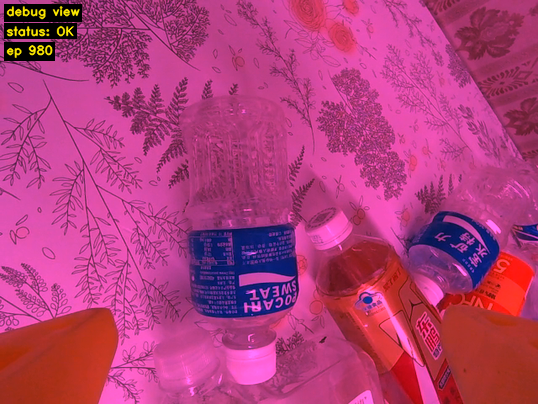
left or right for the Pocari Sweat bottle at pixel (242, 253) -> Left
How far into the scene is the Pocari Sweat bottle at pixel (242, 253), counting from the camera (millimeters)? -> Roughly 167 mm
